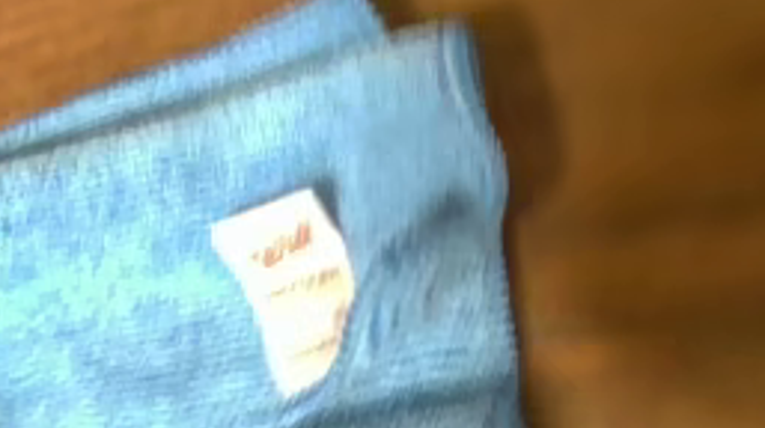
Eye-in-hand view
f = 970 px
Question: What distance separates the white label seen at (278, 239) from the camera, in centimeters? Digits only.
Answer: 18.4

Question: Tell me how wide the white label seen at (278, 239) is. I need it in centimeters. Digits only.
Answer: 2.1

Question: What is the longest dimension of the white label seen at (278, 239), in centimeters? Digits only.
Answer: 3.3

